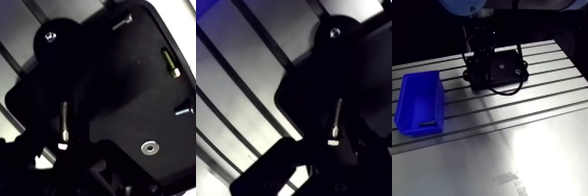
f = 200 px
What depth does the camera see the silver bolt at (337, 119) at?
17.7 cm
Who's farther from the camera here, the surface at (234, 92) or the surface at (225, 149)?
The surface at (225, 149)
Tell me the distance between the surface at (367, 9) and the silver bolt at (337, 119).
9.9 cm
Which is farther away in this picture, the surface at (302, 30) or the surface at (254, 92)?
The surface at (254, 92)
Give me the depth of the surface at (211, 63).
18.4 cm
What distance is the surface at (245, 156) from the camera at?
23.9 cm
